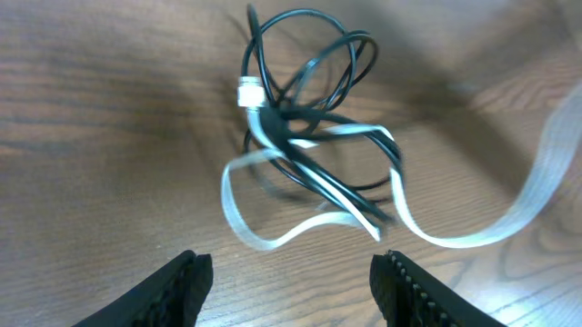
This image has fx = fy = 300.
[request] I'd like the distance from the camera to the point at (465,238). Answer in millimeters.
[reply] Approximately 357 millimeters.
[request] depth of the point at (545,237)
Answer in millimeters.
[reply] Approximately 429 millimeters.
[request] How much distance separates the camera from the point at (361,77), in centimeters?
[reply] Approximately 36.0 centimeters.
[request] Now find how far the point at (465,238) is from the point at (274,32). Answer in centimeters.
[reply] Approximately 33.1 centimeters.
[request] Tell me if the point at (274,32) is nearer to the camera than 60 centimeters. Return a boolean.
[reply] True
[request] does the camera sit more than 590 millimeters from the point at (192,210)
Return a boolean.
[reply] False
